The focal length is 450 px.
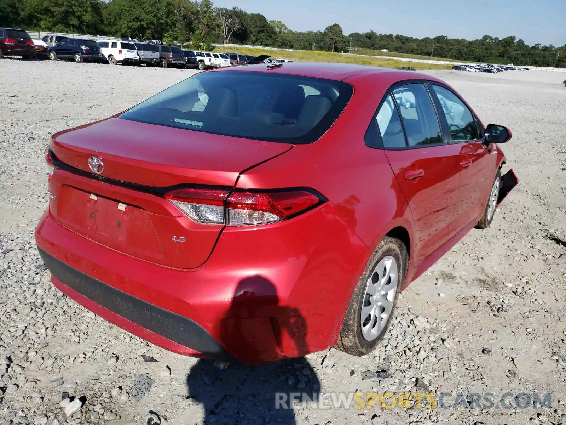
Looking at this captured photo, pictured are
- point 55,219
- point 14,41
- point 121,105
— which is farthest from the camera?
point 14,41

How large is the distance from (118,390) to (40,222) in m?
1.07

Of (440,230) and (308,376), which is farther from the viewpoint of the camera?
(440,230)

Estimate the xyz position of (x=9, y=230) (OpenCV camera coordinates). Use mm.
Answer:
(-2566, 167, 4238)

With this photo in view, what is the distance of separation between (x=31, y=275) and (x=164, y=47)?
1417 inches

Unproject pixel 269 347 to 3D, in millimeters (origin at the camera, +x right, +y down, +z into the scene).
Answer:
(-63, 626, 2104)

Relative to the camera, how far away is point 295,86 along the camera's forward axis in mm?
2883

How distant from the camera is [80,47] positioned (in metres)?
30.0

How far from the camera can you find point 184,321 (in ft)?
6.66

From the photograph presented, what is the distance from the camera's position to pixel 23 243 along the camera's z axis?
4.01 metres

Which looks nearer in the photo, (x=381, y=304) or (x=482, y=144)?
(x=381, y=304)

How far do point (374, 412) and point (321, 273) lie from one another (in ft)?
2.89

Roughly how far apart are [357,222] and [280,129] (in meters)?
0.65

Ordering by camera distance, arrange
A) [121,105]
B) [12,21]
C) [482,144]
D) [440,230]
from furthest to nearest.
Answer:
[12,21] → [121,105] → [482,144] → [440,230]

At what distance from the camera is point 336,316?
2.35 meters

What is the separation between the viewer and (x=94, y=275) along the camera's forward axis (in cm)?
225

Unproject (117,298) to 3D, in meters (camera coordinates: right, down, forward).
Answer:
(-0.80, 0.41, 2.19)

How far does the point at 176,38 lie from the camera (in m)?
69.9

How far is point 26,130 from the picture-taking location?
834 cm

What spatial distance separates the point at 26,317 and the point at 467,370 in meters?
2.84

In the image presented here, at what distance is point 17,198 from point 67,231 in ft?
10.3

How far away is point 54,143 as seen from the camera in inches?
97.0

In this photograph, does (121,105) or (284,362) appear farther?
(121,105)
